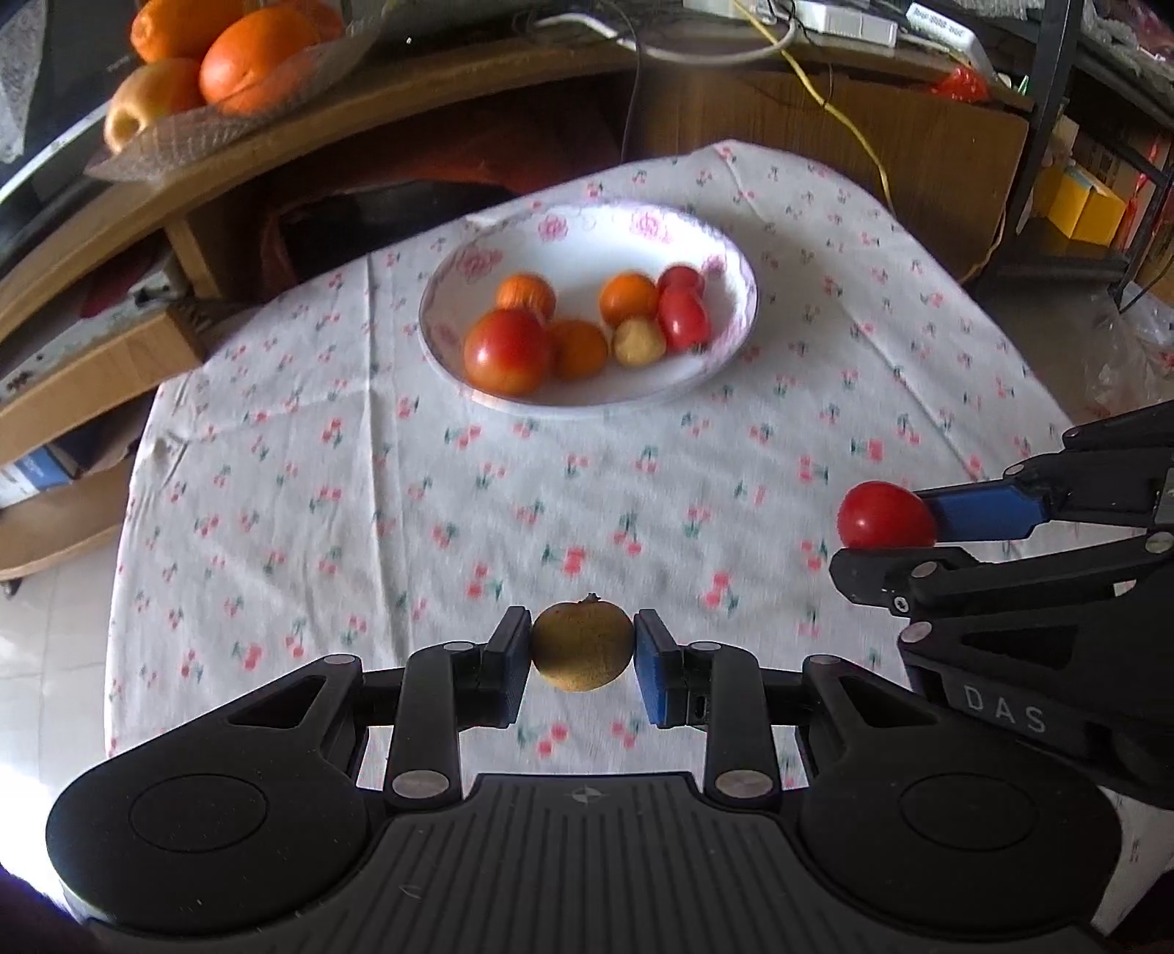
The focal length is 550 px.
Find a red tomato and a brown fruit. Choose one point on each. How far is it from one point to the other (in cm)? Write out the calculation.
Red tomato: at (885, 515), depth ≈ 15.3 cm
Brown fruit: at (582, 644), depth ≈ 14.2 cm
Difference across the image ≈ 10.0 cm
Depth difference = 15.3 − 14.2 = 1.1 cm
Total distance = √(difference across the image² + depth difference²) = √(10.0² + 1.1²) = 10.1 cm
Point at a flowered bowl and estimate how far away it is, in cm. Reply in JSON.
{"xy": [726, 249], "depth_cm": 29.1}
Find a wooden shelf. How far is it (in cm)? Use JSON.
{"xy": [321, 117], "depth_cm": 25.9}
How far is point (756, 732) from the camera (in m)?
0.07
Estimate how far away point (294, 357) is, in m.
0.32
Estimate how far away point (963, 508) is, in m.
0.14
